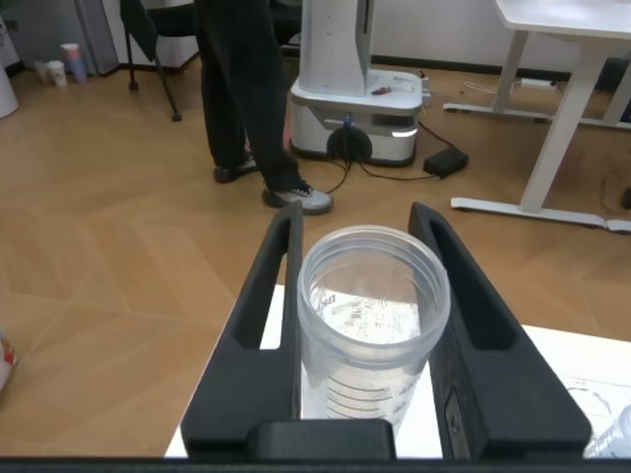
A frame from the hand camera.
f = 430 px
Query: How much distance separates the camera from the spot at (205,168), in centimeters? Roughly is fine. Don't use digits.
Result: one hundred ninety centimetres
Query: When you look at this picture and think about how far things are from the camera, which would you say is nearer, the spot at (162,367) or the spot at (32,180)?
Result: the spot at (162,367)
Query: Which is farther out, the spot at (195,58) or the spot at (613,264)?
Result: the spot at (195,58)
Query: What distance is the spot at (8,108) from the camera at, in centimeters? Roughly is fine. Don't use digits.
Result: two hundred twenty-five centimetres
